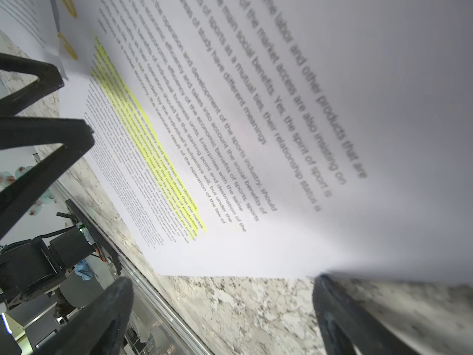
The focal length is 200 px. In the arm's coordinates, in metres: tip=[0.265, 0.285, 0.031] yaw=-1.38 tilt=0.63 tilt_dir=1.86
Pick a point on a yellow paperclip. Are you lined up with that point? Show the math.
Yellow paperclip: pixel (67, 46)
Spot straight below the gripper: (250, 246)
Error right in the picture: about -0.169 m
Error up in the picture: about 0.096 m
Picture right, in the arm's axes = (cos(yaw), sin(yaw)) = (cos(-1.38), sin(-1.38)) = (0.190, -0.982)
Picture up, in the arm's axes = (-sin(yaw), cos(yaw)) = (0.982, 0.190)
Move = error right * picture right + error up * picture up = -0.169 * (0.190, -0.982) + 0.096 * (0.982, 0.190) = (0.062, 0.184) m
Goal = tip + move = (0.265, 0.285) + (0.062, 0.184) = (0.327, 0.469) m
Distance to move = sqrt(0.062^2 + 0.184^2) = 0.194 m
Lined up (within 0.02 m)? 0.194 >= 0.02, so no
